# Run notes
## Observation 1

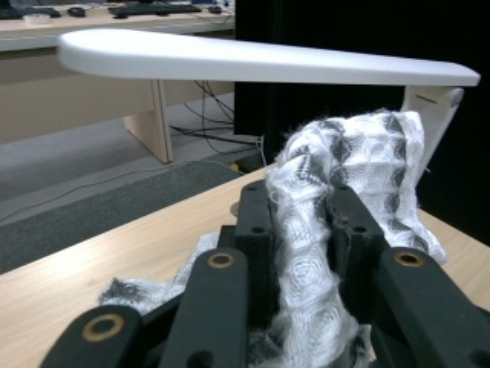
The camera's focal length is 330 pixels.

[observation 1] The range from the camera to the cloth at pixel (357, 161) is 11.4 centimetres.
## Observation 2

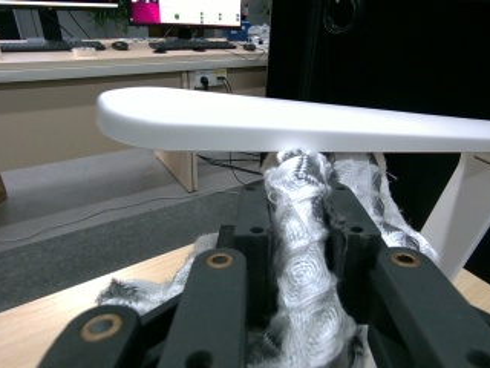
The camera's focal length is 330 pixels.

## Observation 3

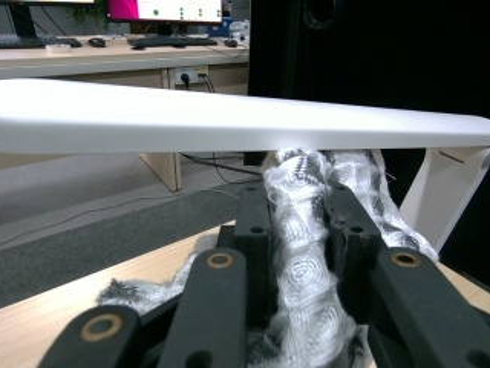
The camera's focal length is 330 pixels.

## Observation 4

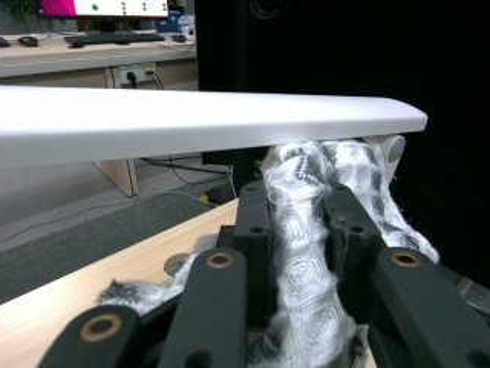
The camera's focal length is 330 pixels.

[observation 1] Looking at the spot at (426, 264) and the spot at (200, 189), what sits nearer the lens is the spot at (426, 264).
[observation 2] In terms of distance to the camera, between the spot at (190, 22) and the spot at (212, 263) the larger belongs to the spot at (190, 22).
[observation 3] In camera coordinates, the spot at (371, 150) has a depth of 12.4 centimetres.
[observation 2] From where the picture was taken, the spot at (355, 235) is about 7.5 centimetres away.
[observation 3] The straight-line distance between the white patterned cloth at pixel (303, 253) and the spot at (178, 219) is 160.1 centimetres.
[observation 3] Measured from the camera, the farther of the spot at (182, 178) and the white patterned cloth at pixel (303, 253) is the spot at (182, 178).
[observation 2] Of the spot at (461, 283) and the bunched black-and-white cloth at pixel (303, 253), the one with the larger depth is the spot at (461, 283).
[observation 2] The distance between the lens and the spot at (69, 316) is 42.9 centimetres.
